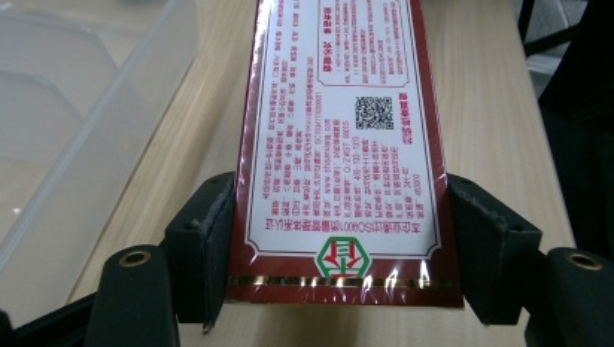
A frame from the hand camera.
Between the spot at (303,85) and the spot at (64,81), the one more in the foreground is the spot at (303,85).
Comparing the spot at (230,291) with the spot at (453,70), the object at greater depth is the spot at (453,70).
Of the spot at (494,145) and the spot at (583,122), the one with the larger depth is the spot at (583,122).
